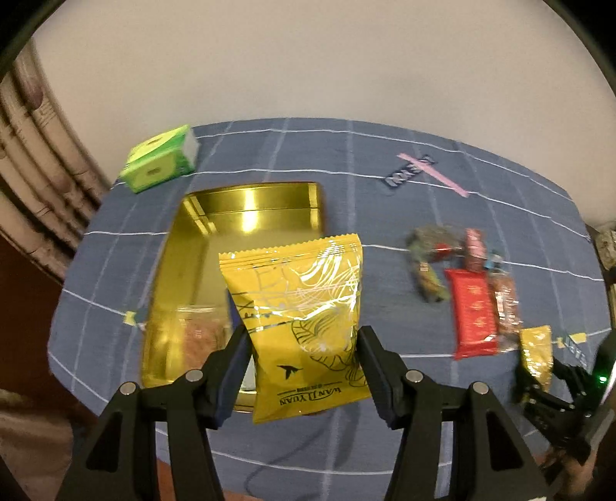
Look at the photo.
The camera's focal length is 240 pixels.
depth to pixel 387,74 (cm): 31
depth to pixel 345,228 (cm): 29
depth to the yellow Wanliyuan packet near 303,308 (cm): 10
depth to the gold tin near 250,204 (cm): 30
depth to pixel 254,263 (cm): 11
depth to pixel 195,194 (cm): 27
